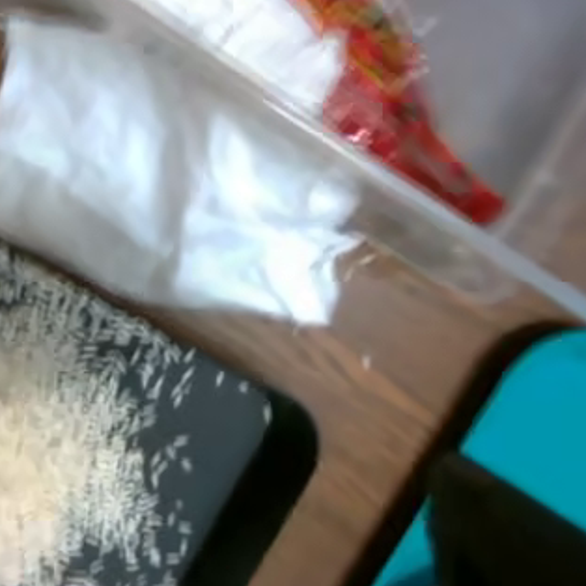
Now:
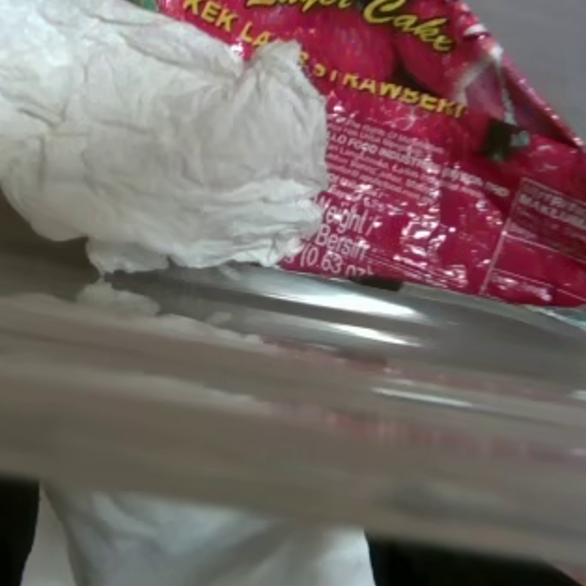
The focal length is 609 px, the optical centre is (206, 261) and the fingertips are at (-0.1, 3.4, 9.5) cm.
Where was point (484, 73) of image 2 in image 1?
[408, 82]
